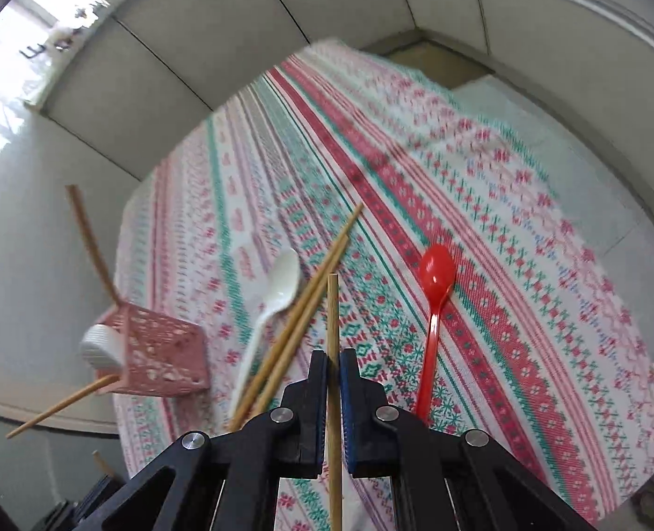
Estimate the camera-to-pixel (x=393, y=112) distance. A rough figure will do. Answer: 28 centimetres
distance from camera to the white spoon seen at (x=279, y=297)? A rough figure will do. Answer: 24 centimetres
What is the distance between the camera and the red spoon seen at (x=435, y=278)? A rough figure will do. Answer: 19 centimetres
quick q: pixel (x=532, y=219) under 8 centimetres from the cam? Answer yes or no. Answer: no
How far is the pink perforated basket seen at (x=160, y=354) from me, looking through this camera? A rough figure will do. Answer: 22 centimetres
